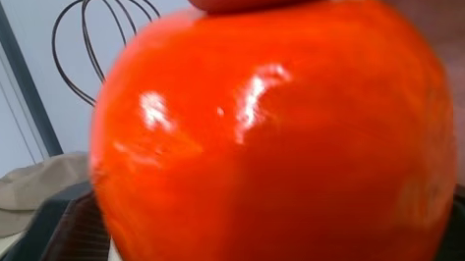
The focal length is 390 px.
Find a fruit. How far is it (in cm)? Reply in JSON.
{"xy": [275, 168], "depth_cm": 5.3}
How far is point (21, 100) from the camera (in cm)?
89.7
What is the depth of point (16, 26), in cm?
82.9
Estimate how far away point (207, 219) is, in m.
0.056
